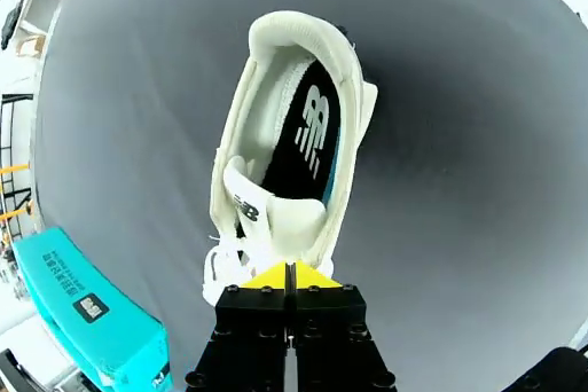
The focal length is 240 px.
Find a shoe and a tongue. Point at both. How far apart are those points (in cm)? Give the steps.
Shoe: pixel (302, 107), depth ≈ 16.6 cm
Tongue: pixel (282, 226), depth ≈ 11.5 cm
Difference across the image ≈ 7.2 cm
Depth difference = 16.6 - 11.5 = 5.1 cm
Distance = √(difference across the image² + depth difference²) = √(7.2² + 5.1²) = 8.8 cm
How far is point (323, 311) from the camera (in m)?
0.070
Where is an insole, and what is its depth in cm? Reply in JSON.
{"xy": [299, 170], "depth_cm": 17.3}
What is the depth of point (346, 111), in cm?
12.0
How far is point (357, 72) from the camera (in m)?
0.110
